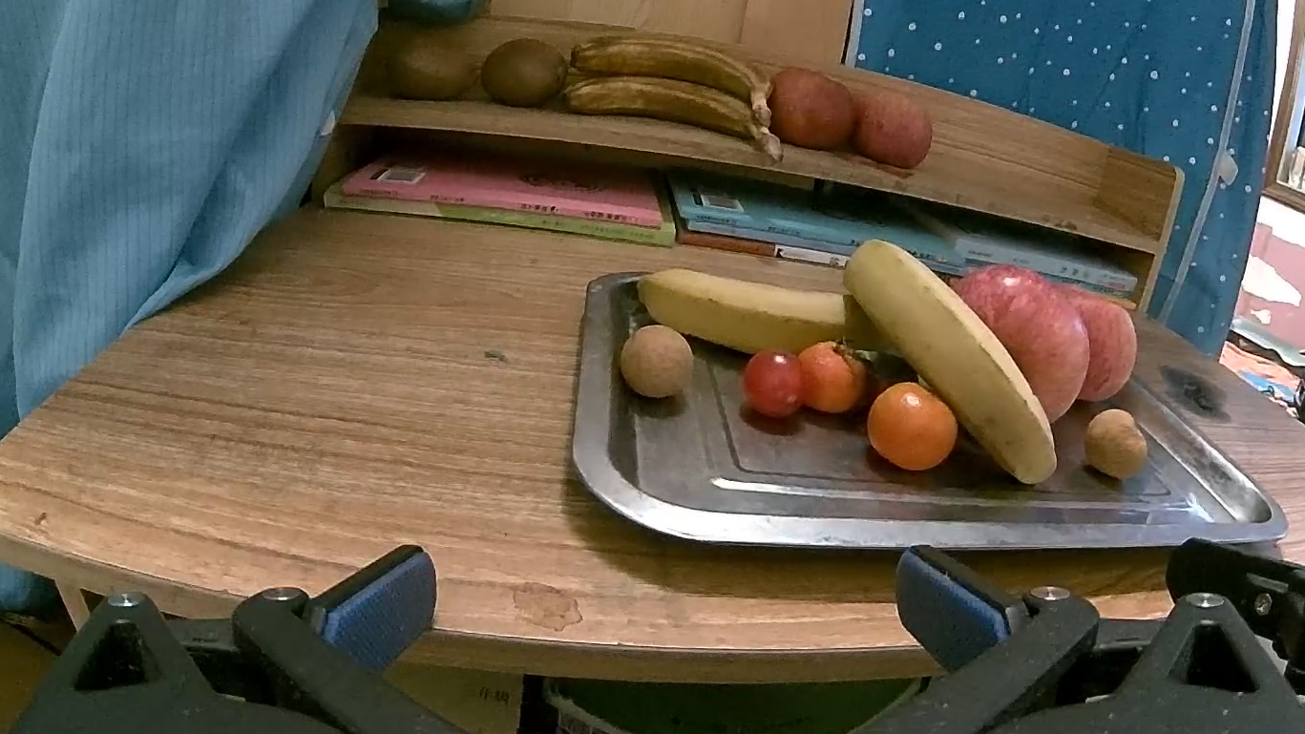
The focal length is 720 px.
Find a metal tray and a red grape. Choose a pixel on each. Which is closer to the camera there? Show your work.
Metal tray: pixel (697, 470), depth ≈ 22.6 cm
Red grape: pixel (771, 379), depth ≈ 25.7 cm
Compare the depths: 22.6 < 25.7
Closer: metal tray
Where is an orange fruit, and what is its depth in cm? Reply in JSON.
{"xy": [909, 427], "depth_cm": 23.5}
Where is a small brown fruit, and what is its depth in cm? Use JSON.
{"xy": [1116, 444], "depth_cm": 25.1}
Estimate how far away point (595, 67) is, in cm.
47.2
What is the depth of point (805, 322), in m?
0.29
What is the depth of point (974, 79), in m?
0.57
